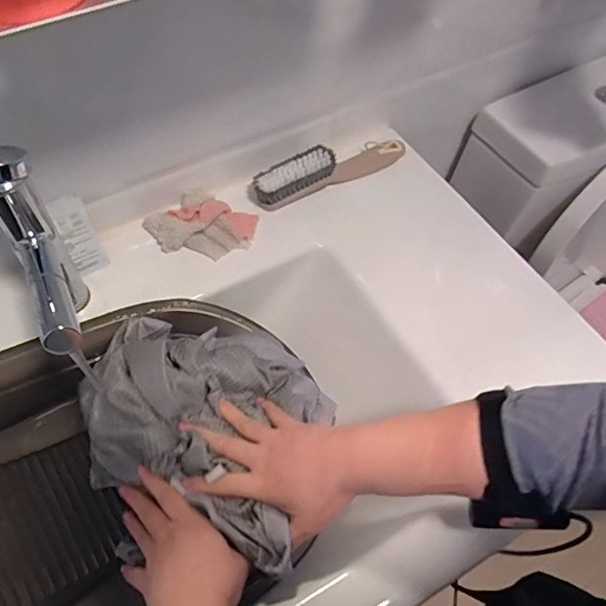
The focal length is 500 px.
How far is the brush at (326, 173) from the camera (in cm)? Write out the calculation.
Opposite edges: (250, 195), (400, 140)
Actual size across the view: about 20.5 cm
Apparent size = sqrt((400 - 250)^2 + (195 - 140)^2) = 160 px
Depth = focal length * actual size / apparent size = 500 * 20.5 / 160 = 64.1 cm
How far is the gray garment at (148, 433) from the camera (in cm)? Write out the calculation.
Opposite edges: (125, 322), (282, 576)
Actual size across the view: about 29.5 cm
Apparent size = sqrt((282 - 125)^2 + (576 - 322)^2) = 299 px
Depth = focal length * actual size / apparent size = 500 * 29.5 / 299 = 49.3 cm
